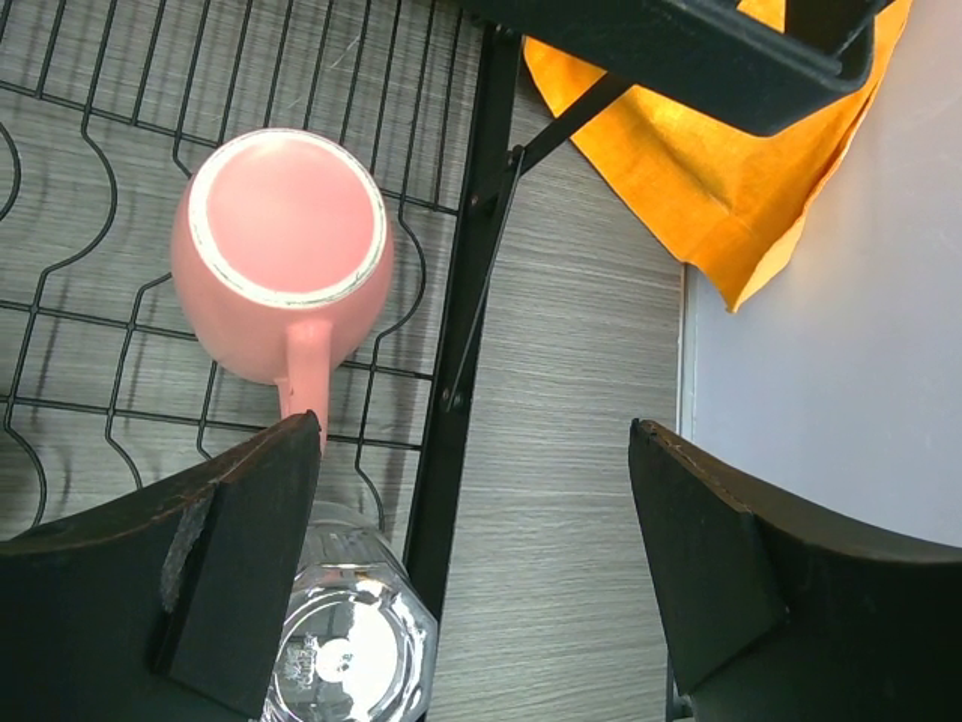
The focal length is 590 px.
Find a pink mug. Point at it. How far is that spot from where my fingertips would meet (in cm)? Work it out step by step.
Where the fingertips would meet: at (472, 432), depth ≈ 14.9 cm
Pink mug: at (281, 247), depth ≈ 17.6 cm
Ahead = object depth - fingertip depth = 17.6 - 14.9 = 2.7 cm
Right of the fingertips ≈ -5.8 cm
Down from the fingertips ≈ -5.2 cm
Total distance = sqrt(ahead^2 + right^2 + down^2) = sqrt(2.7^2 + (-5.8)^2 + (-5.2)^2) = 8.2 cm
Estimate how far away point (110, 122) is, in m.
0.266
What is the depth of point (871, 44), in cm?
9.8
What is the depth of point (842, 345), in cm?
34.2
